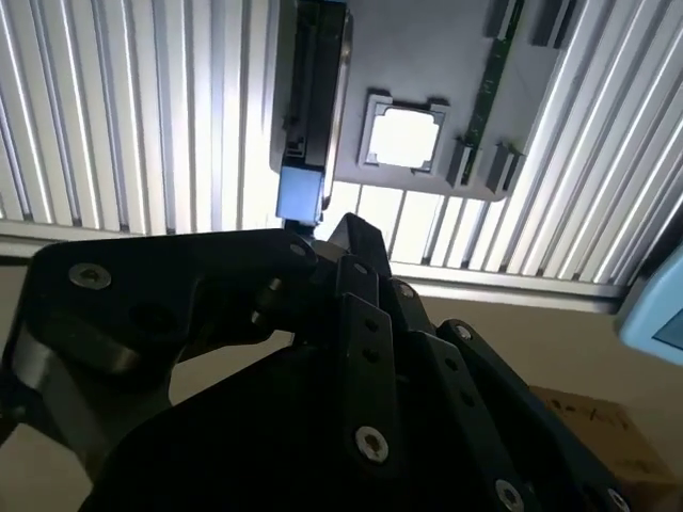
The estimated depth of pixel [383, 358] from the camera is 83 mm.
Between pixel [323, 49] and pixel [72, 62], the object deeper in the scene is pixel [72, 62].
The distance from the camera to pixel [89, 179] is 348 mm.
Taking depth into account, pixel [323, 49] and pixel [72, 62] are 237 mm apart.
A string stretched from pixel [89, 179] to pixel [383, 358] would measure 353 mm.
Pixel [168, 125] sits 330 mm from the camera.
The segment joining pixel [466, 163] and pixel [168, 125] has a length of 236 mm.
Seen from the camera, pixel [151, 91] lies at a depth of 316 mm.
